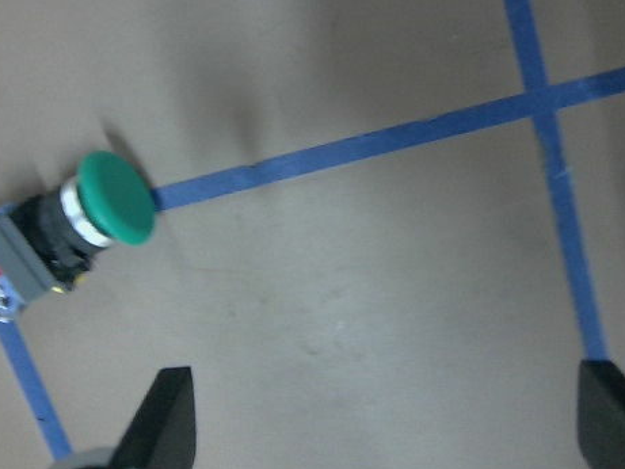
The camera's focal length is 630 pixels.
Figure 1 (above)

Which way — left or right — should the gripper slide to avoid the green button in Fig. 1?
right

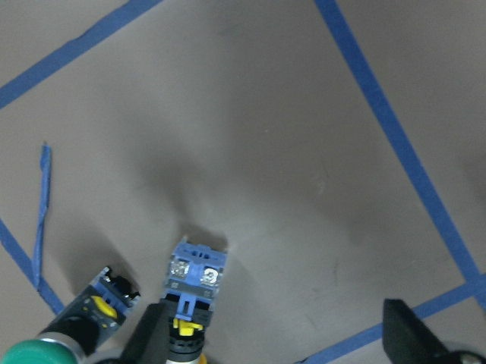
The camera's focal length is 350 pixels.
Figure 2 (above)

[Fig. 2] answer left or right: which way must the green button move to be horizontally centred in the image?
right

